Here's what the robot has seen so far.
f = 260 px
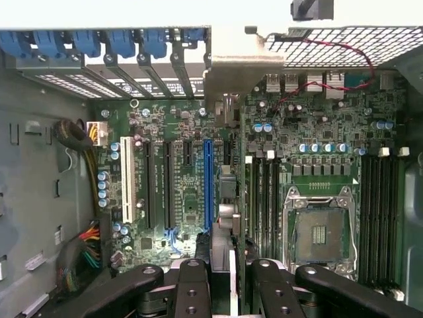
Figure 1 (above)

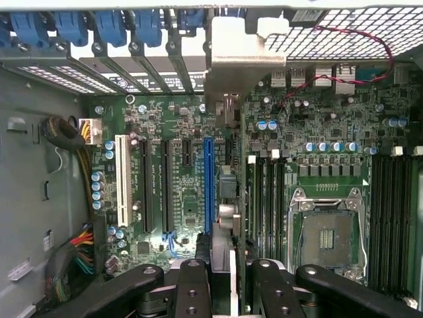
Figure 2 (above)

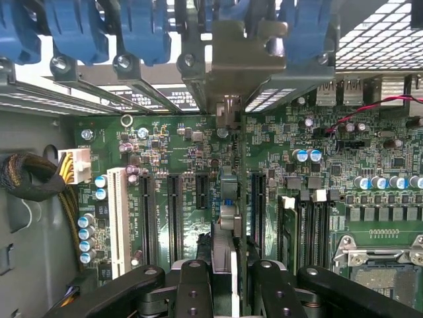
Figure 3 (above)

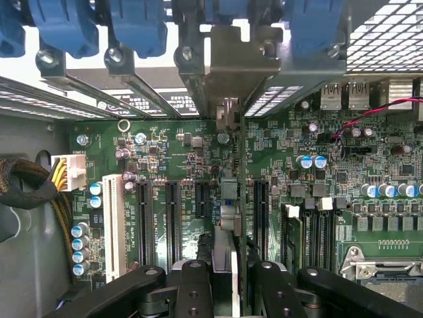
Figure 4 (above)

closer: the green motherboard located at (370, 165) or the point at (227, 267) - The point at (227, 267).
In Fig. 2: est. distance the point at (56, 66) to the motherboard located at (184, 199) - 0.152 meters.
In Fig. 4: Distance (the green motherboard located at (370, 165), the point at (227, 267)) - 0.135 meters.
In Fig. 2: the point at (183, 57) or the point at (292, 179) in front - The point at (183, 57).
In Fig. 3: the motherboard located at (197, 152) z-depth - 0.191 meters.
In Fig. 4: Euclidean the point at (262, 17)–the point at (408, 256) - 0.202 meters.
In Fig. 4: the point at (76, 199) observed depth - 0.186 meters.
